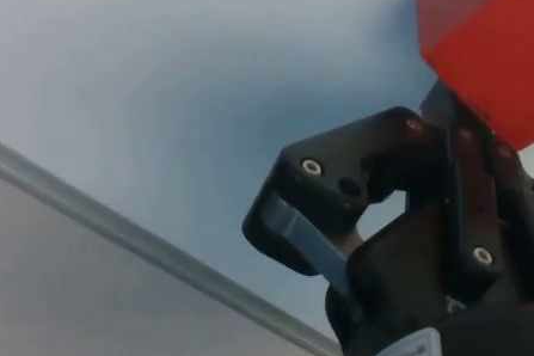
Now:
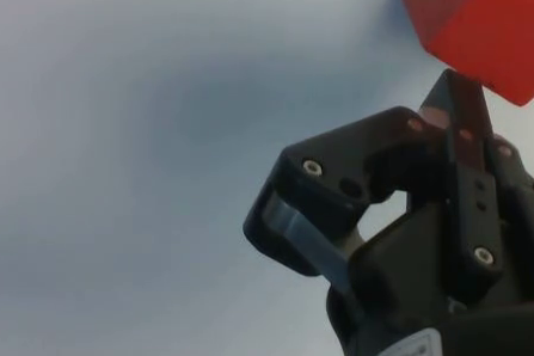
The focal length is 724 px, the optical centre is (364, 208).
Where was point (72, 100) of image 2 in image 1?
out of view
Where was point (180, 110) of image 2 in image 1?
out of view
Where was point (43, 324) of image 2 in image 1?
[267, 106]
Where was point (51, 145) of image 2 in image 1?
out of view
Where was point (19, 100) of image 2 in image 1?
out of view
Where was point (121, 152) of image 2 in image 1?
out of view
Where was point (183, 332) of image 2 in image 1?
hidden
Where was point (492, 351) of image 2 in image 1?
on the gripper
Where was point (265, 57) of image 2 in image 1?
out of view
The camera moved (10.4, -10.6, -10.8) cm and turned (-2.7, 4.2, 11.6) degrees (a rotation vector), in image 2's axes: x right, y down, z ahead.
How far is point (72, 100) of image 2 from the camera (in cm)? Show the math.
Match in image 1: out of view, so can't triangulate
Depth: about 29.9 cm
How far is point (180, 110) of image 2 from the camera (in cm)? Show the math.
Match in image 1: out of view, so can't triangulate
Depth: about 31.0 cm
